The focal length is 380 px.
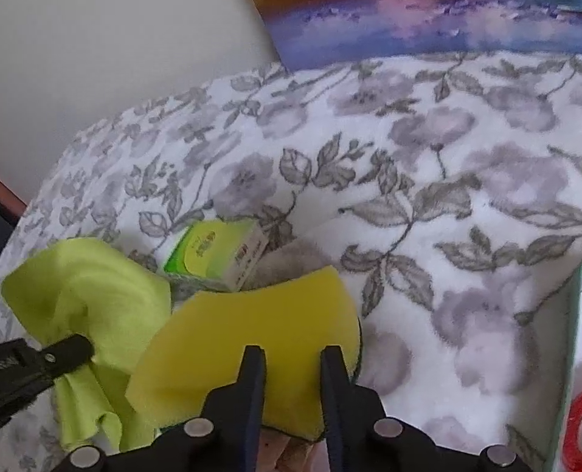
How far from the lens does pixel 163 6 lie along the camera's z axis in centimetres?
41.8

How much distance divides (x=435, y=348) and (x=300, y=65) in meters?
0.33

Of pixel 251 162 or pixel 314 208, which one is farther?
pixel 251 162

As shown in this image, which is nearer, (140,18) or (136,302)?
(136,302)

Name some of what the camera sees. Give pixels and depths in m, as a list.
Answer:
- yellow sponge (260, 316): 0.143 m

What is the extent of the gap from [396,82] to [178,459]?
0.33m

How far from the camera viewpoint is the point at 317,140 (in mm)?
303

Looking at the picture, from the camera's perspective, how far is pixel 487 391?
5.94 inches

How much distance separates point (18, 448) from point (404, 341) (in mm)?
376

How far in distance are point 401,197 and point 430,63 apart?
0.17m

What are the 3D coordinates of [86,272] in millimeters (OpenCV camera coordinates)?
(-141, 24, 230)

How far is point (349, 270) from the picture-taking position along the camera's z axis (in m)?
0.22

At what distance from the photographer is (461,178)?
0.21m

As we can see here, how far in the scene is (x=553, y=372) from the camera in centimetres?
14.0

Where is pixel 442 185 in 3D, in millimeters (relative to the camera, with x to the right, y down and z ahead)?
(92, -31, 213)

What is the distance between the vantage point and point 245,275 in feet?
0.79

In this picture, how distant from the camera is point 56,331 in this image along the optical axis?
0.22 metres

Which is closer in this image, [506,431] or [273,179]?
[506,431]
